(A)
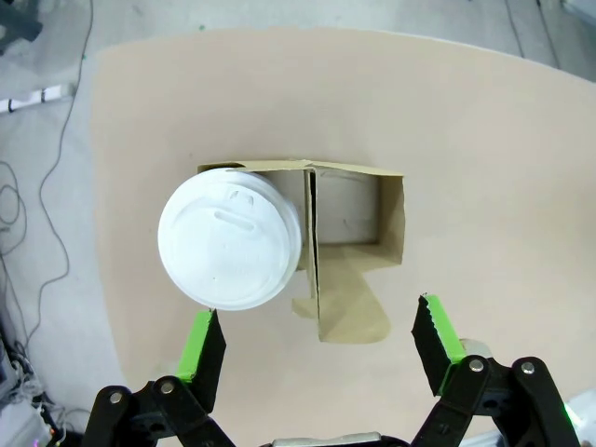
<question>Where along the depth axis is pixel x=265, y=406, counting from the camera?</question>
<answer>41 centimetres</answer>
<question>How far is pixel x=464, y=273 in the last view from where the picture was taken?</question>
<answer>39 centimetres</answer>
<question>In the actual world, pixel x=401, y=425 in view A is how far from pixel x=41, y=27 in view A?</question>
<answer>194 centimetres</answer>
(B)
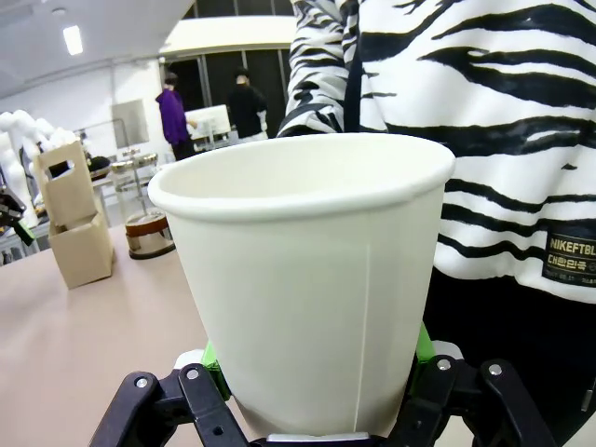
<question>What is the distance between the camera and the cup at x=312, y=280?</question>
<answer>7 centimetres</answer>
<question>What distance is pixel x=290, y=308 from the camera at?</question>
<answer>7 centimetres</answer>
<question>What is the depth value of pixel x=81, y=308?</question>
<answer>40 centimetres</answer>
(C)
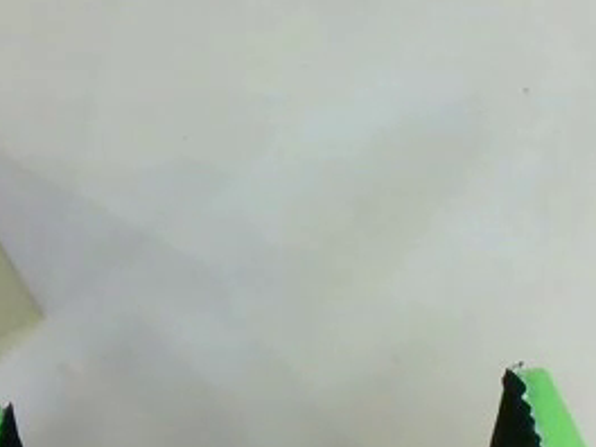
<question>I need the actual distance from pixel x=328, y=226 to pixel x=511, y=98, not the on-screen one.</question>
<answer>7 centimetres</answer>
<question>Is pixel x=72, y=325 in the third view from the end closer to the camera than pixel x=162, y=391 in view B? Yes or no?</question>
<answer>No</answer>
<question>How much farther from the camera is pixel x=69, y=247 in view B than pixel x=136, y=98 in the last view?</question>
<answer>20 centimetres</answer>
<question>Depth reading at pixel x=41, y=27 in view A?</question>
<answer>104 centimetres</answer>
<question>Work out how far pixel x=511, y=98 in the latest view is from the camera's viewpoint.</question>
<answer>24 centimetres</answer>
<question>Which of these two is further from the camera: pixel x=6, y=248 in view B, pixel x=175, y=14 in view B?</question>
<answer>Pixel x=175, y=14 in view B</answer>
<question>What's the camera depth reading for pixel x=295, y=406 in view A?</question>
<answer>41 centimetres</answer>
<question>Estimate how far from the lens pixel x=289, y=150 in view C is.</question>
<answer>24 centimetres</answer>
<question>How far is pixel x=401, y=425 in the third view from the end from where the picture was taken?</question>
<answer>43 centimetres</answer>
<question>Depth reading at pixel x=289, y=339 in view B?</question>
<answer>8 centimetres</answer>
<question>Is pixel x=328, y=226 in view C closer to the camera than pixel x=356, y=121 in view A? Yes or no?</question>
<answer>Yes</answer>
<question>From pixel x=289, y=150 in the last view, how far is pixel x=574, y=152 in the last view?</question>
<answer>9 centimetres</answer>
